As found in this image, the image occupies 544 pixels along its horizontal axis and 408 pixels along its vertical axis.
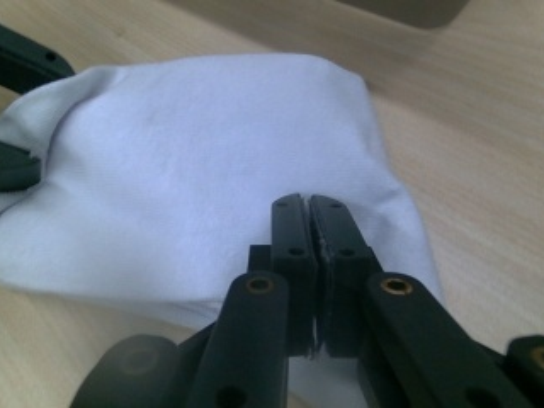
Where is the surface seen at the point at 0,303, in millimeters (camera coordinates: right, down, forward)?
(-99, 36, 134)

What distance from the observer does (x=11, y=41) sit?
11.6 cm

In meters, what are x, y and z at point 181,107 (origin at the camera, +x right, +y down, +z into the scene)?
(-0.026, -0.028, 0.106)

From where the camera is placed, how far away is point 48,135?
0.10 m

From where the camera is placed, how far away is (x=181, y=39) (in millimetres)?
164

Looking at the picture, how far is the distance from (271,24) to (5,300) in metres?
0.15

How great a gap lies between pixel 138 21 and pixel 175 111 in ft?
0.32

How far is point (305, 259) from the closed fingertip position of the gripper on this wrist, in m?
0.04

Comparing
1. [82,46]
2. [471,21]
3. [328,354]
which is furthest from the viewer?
[82,46]

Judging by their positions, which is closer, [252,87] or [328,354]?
[328,354]

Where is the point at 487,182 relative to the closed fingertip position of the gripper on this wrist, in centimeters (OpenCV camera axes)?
(5.8, -1.3, 0.3)

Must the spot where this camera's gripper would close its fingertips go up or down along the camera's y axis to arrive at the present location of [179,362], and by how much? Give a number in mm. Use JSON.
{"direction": "down", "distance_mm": 17}

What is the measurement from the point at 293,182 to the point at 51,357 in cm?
10.1

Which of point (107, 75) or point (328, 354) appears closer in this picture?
point (328, 354)

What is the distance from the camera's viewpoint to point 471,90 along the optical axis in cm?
12.7

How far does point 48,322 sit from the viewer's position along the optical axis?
128mm

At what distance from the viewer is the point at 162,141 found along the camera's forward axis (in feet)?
0.34

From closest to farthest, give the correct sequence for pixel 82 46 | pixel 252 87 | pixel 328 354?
pixel 328 354 < pixel 252 87 < pixel 82 46

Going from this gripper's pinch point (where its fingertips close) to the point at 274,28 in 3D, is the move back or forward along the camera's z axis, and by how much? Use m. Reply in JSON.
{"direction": "forward", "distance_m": 0.043}

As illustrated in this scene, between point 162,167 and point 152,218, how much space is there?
0.01 metres

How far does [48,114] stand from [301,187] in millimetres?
74

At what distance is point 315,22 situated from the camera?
0.15 m

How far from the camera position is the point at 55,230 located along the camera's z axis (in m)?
0.10

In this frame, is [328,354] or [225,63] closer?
[328,354]

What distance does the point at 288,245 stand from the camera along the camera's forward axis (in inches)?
2.92

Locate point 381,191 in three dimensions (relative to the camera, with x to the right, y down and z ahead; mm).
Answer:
(27, -3, 91)
